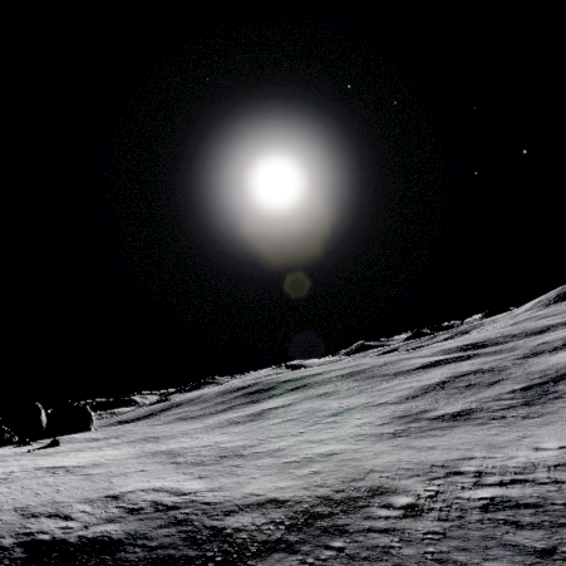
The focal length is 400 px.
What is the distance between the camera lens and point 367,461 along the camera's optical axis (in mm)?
24238

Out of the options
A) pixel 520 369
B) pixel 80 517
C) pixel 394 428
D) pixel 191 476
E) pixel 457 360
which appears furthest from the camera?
pixel 457 360

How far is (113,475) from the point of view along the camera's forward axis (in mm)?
30483

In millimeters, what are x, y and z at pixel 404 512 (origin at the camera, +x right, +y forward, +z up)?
(5314, 16467, -10093)

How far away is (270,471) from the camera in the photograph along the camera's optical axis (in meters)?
26.3

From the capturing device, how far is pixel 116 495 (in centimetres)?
2517

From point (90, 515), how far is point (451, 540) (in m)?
19.2

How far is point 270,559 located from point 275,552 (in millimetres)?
434

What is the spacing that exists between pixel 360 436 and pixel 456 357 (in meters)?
47.0

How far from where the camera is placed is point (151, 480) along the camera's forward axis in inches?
1099

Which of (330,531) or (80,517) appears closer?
(330,531)

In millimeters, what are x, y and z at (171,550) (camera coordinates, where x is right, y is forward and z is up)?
(-4922, 17133, -11965)

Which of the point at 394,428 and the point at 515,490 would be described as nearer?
the point at 515,490

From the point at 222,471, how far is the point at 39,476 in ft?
52.5

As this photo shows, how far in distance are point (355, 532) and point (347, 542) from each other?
76 cm

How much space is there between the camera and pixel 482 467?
19323 mm

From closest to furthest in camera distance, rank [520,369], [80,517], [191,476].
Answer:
[80,517] < [191,476] < [520,369]

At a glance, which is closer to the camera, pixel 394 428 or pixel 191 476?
pixel 191 476

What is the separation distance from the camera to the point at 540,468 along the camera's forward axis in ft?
57.5

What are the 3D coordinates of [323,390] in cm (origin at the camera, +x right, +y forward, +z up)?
(746, 7151, -2020)

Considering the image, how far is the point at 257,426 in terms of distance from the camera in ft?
161

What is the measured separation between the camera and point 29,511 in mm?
23142

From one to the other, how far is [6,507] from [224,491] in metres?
13.0
